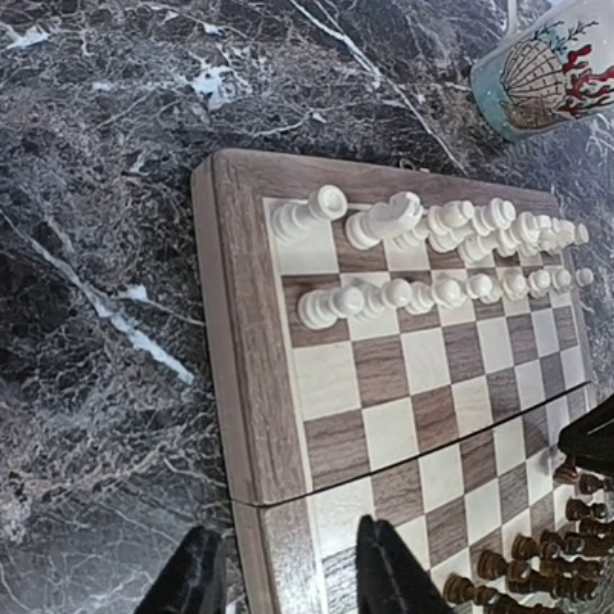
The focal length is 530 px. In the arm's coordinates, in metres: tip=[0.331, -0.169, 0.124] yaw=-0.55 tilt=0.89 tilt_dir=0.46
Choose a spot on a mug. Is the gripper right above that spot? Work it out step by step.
Mug: at (587, 58)
Where the gripper would land: (126, 484)
Offset right in the picture ≈ 0.246 m
Offset up in the picture ≈ 0.241 m
Picture right, in the arm's axes = (cos(yaw), sin(yaw)) = (cos(-0.55), sin(-0.55)) = (0.853, -0.523)
Picture up, in the arm's axes = (-sin(yaw), cos(yaw)) = (0.523, 0.853)
Move = offset right × picture right + offset up × picture up = 0.246 × (0.853, -0.523) + 0.241 × (0.523, 0.853) = (0.336, 0.077) m
New position = tip + move = (0.331, -0.169) + (0.336, 0.077) = (0.667, -0.092) m
Distance to move = √(0.336² + 0.077²) = 0.345 m
Lined up (within 0.02 m)? 0.345 ≥ 0.02, so no
